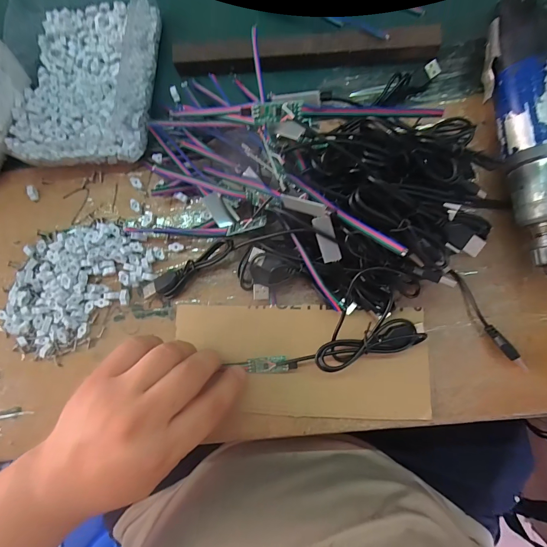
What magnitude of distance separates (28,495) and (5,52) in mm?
345

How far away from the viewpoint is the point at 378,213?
21.9 centimetres

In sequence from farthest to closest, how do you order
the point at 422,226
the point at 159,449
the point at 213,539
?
the point at 213,539
the point at 422,226
the point at 159,449

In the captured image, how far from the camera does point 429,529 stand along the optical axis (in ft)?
0.858

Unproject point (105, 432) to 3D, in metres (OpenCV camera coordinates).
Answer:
(-0.098, 0.092, 0.192)

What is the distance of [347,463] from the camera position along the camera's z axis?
29.8 centimetres

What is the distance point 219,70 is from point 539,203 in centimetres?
28.9

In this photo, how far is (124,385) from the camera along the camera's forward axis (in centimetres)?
20.6

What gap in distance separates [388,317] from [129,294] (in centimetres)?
21.6

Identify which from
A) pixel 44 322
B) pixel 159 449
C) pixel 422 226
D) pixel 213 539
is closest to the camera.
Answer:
pixel 159 449

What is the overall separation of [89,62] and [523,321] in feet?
1.479

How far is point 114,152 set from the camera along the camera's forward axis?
28.6 centimetres

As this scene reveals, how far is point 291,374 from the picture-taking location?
0.261 meters

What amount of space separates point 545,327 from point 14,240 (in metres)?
0.459

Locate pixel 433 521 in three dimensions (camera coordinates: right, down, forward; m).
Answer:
(0.130, 0.202, 0.269)

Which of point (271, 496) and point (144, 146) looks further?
point (144, 146)

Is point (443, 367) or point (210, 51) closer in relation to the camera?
point (443, 367)

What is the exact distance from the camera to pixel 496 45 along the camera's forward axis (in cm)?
25.9

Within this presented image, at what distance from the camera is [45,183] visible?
31.2cm

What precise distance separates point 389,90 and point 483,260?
16.0 centimetres

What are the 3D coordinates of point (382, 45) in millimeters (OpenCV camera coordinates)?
(95, -200, 291)

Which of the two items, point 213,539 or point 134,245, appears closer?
point 213,539

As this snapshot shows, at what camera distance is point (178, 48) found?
311 mm
